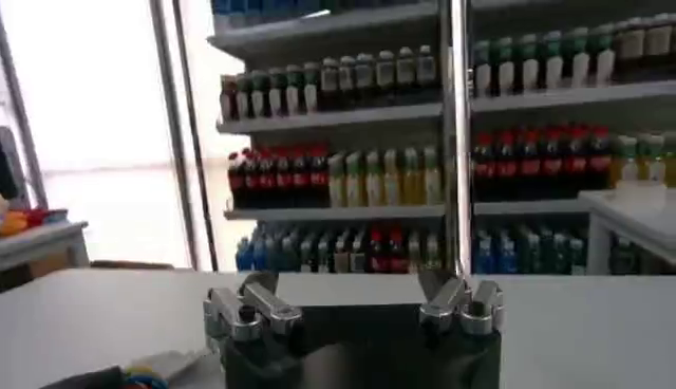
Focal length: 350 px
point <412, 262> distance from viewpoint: 1.31m.
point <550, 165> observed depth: 1.16m.
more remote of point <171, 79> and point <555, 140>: Point <171, 79>.
